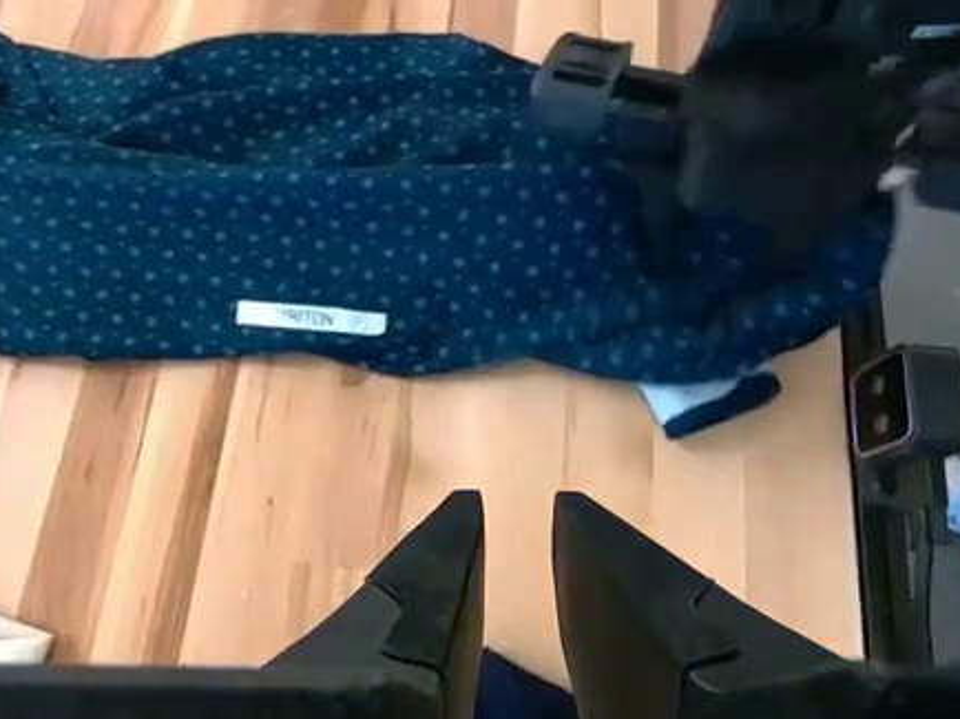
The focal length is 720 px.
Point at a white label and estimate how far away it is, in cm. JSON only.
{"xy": [259, 313], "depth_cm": 38.3}
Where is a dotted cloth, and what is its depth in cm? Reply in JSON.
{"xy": [34, 200], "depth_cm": 39.5}
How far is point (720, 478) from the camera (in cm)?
35.1
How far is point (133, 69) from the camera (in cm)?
44.1
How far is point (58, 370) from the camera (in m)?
0.396
